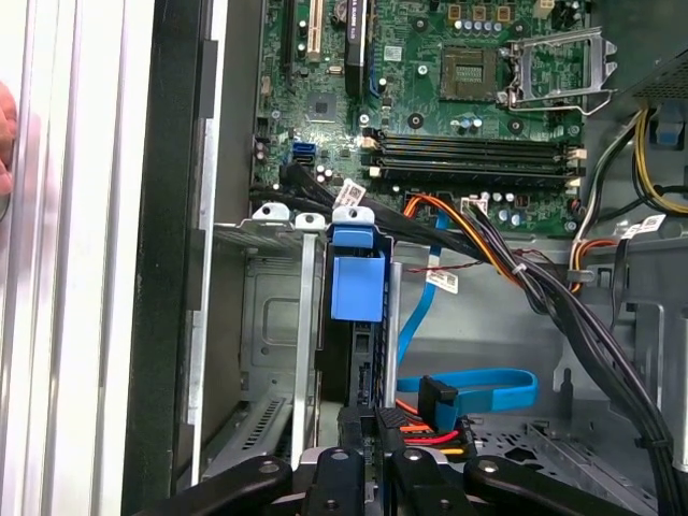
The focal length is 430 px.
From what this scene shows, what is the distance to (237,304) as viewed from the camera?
12.13 inches

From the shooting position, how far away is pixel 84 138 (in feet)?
1.134

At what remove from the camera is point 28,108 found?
13.70 inches

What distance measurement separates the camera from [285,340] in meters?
0.331

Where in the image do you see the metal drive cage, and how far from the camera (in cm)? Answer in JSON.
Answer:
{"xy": [273, 324], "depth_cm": 33.2}

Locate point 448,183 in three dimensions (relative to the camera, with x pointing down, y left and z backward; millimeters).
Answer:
(-59, -78, -312)

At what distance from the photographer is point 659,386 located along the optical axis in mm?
226

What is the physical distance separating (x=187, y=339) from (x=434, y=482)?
11.0 centimetres

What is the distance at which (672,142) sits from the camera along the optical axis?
0.327 m

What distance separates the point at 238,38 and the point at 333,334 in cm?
19.4

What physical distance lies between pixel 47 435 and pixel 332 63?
371mm

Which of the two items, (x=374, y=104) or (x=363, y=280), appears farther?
(x=374, y=104)

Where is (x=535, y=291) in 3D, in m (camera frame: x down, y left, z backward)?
(0.017, -0.117, -0.257)

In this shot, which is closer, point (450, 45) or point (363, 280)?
point (363, 280)

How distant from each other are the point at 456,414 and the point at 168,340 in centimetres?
12.0

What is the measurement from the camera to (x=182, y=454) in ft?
0.544

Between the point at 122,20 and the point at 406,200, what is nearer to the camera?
the point at 406,200

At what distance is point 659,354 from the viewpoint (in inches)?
8.92

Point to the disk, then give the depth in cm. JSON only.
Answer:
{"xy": [358, 285], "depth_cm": 17.7}
